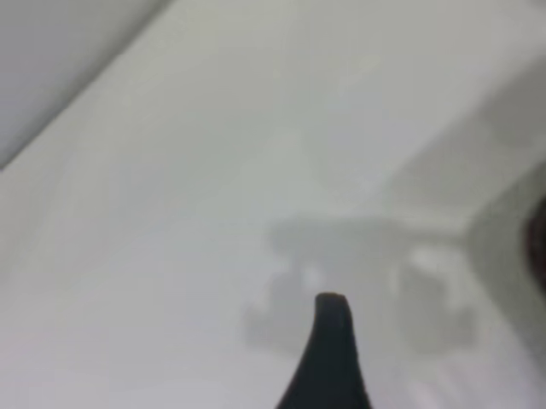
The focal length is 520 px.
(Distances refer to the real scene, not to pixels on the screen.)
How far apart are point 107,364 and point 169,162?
164 mm

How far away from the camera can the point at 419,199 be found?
38.1 centimetres

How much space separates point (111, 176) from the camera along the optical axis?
1.381ft

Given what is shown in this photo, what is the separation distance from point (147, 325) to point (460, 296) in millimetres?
234

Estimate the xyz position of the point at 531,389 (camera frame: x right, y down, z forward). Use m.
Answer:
(0.172, 0.123, 0.360)

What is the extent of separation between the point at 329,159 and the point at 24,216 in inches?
9.93

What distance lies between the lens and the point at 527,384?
1.183 feet

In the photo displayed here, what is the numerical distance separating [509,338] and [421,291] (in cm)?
6.6

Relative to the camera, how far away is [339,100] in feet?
1.299

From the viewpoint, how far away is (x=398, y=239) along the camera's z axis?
38.1 centimetres

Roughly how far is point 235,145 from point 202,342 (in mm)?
153

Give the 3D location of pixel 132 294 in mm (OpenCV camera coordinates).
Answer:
(-114, 65, 409)

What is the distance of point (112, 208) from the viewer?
0.418 m

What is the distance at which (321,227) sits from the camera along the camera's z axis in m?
0.391

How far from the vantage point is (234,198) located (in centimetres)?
40.3

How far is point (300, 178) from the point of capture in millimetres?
396

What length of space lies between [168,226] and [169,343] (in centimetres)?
9.0

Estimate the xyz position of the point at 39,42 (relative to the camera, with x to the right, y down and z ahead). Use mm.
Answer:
(-174, -123, 384)
